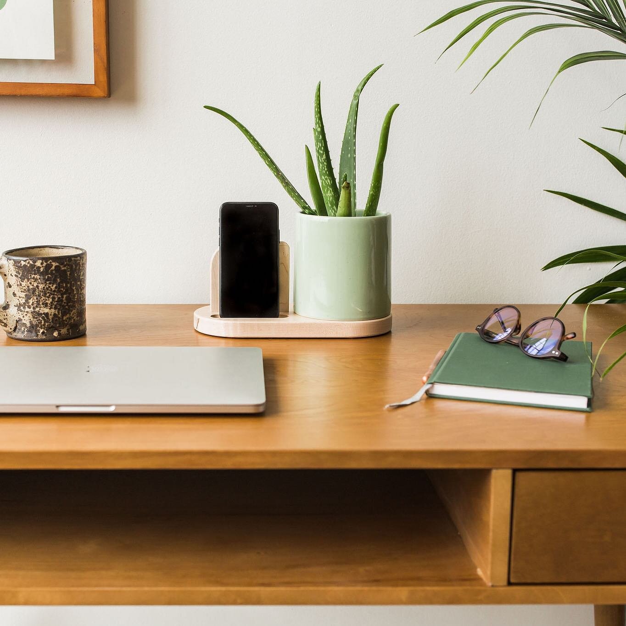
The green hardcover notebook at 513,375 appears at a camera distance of 47 in.
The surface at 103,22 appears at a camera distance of 59 in.
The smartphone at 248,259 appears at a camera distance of 55 in.
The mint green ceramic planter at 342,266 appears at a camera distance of 54 in.
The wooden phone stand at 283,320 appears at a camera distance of 55 in.
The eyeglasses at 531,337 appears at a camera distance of 51 in.
